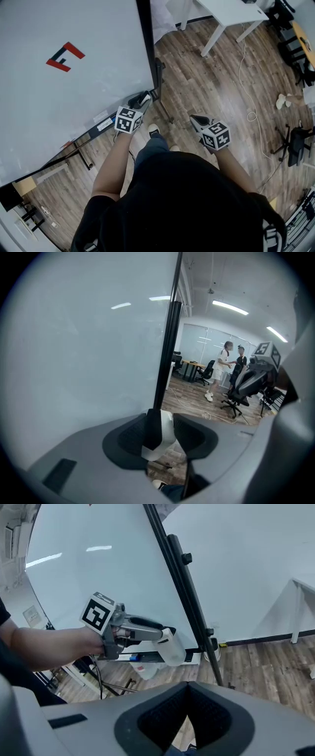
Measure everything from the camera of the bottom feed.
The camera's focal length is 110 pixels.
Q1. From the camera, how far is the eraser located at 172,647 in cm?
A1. ~31.9 cm

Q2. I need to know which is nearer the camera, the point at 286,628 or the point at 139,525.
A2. The point at 139,525

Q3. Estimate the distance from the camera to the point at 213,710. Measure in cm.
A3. ~6.5 cm

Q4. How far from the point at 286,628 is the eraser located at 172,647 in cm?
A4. ~147.2 cm

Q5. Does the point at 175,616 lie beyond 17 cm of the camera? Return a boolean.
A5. True

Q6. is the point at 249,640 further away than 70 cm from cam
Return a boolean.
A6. True

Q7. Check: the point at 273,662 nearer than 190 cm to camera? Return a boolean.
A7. True

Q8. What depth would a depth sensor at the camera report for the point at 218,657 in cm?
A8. ~120.1 cm

